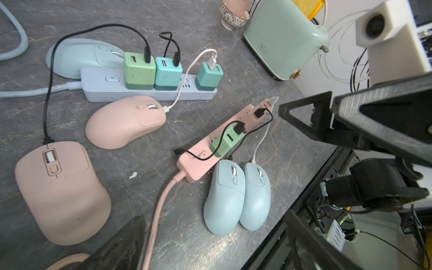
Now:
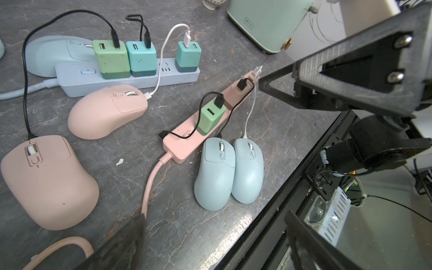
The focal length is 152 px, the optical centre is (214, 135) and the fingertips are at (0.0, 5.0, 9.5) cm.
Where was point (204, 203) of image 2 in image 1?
[212, 228]
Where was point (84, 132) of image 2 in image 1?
[102, 141]
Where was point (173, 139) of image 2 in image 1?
[189, 159]
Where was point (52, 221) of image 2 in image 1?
[61, 235]
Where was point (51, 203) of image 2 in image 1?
[64, 216]
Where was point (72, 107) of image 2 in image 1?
[92, 114]
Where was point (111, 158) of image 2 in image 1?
[124, 170]
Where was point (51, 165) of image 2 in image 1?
[70, 176]
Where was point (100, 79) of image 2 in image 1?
[124, 89]
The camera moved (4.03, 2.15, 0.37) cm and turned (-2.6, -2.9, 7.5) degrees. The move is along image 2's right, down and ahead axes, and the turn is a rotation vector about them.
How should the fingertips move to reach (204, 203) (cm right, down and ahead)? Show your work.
Same point in image 1: (212, 228)
Lens distortion: small
Without the rotation = (212, 228) rotated by (2.6, 2.9, -7.5) degrees = (231, 218)
Shift in x = 231 - 204 = 27 px
Pixels from centre = 231 - 214 = 17 px
Depth = (focal length × move right - pixels from centre × move ahead) / shift = (152 × 4.03 - 17 × 0.37) / 27 = (612.56 - 6.29) / 27 = 606.27 / 27 = 22.5 cm
Right of the camera ≈ -1.6 cm
Down from the camera ≈ 9.5 cm
Offset = (right, down, depth) - fingertips = (-1.6, 9.5, 22.5) - (0.0, 5.0, 9.5) = (-1.6, 4.5, 13.0) cm
Would the fingertips close on that exact spot? no
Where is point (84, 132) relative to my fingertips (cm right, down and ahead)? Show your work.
Same point in image 1: (102, 141)
Lens distortion: small
Without the rotation = (102, 141) rotated by (2.6, 2.9, -7.5) degrees = (115, 148)
Shift in x = 115 - 84 = 31 px
Pixels from centre = 115 - 214 = -99 px
Depth = (focal length × move right - pixels from centre × move ahead) / shift = (152 × 4.03 - (-99) × 0.37) / 31 = (612.56 - (-36.63)) / 31 = 649.19 / 31 = 20.9 cm
Right of the camera = (x - centre x) × depth / focal length = (84 - 214) × 20.9 / 152 = -17.9 cm
Down from the camera = (y - centre y) × depth / focal length = (132 - 135) × 20.9 / 152 = -0.4 cm
Offset = (right, down, depth) - fingertips = (-17.9, -0.4, 20.9) - (0.0, 5.0, 9.5) = (-17.9, -5.4, 11.4) cm
Would the fingertips close on that exact spot? no
